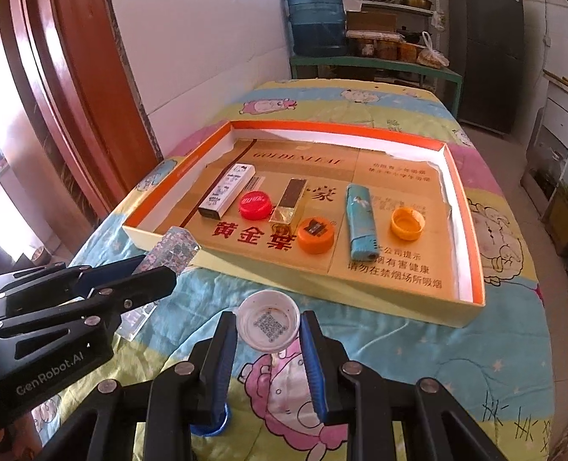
[INFO] distance from camera to the point at 67,331: 67 mm
[INFO] the point at 320,352 camera distance: 82 mm
[INFO] the point at 124,133 depth: 299 mm
[INFO] depth reading for the point at 132,117: 305 mm
